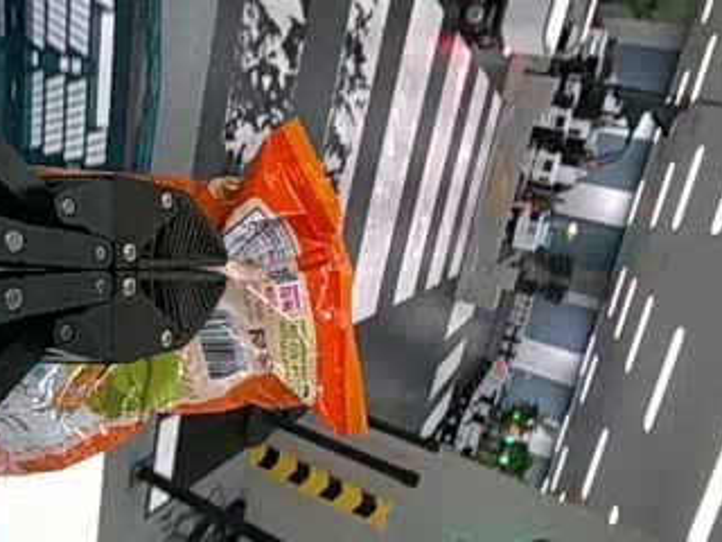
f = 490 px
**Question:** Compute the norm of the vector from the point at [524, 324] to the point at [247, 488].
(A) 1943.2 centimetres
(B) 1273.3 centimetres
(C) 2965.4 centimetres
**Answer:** B

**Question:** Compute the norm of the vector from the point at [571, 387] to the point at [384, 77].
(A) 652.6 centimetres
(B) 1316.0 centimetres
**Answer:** B

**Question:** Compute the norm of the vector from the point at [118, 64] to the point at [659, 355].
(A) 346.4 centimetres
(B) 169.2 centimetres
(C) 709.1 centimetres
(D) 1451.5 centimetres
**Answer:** C

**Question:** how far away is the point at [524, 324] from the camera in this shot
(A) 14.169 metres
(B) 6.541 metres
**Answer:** A

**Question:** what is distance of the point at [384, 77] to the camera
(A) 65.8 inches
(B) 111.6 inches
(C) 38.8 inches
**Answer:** B

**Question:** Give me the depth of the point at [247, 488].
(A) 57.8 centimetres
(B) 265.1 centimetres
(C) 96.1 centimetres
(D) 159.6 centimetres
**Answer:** B

